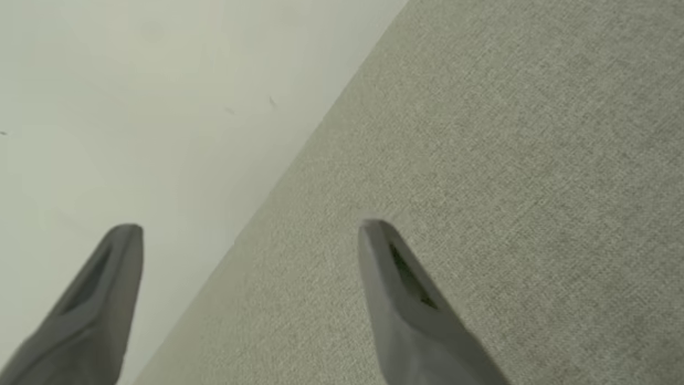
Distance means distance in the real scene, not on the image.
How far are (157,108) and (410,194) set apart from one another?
396 mm

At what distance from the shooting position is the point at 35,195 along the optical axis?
61.7cm

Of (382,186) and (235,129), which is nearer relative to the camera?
(382,186)

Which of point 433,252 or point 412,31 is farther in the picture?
point 412,31

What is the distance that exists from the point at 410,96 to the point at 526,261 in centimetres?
14.8

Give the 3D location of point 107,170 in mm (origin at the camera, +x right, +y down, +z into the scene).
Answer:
(-276, -27, 614)

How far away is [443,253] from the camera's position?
24.5 centimetres

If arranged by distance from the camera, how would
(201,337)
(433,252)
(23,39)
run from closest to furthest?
(433,252)
(201,337)
(23,39)

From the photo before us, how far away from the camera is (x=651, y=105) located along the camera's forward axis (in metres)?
0.197

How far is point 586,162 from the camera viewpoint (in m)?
0.207

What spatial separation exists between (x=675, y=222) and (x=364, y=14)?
44.6cm

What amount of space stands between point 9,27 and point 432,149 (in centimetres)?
47.3

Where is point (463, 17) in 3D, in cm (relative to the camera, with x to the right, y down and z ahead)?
(6.8, -10.0, 32.7)

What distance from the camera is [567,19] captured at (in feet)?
0.815

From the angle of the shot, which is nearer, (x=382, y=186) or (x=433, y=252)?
(x=433, y=252)

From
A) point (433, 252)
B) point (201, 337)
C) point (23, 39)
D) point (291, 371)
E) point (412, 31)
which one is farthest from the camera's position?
point (23, 39)

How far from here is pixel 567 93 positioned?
0.229 metres

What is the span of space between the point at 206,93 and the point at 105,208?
0.650 feet

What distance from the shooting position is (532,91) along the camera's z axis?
0.245m

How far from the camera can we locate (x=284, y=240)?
0.387 meters

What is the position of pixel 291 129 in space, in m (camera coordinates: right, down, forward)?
(-0.059, -0.072, 0.623)

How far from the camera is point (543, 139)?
0.227 meters

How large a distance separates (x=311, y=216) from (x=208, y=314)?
15.9cm
